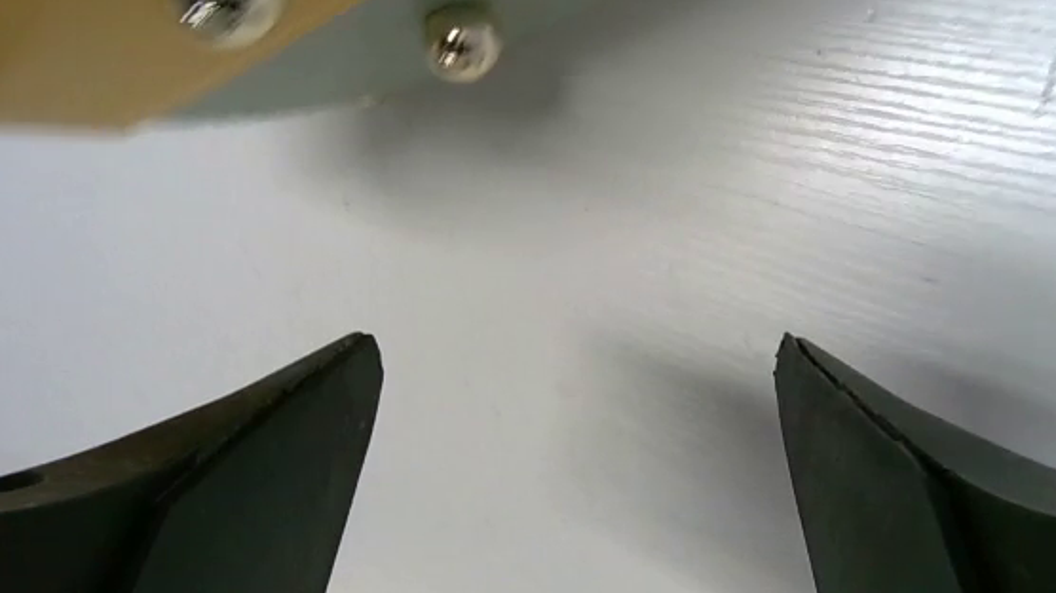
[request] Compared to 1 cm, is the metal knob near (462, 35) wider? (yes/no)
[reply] yes
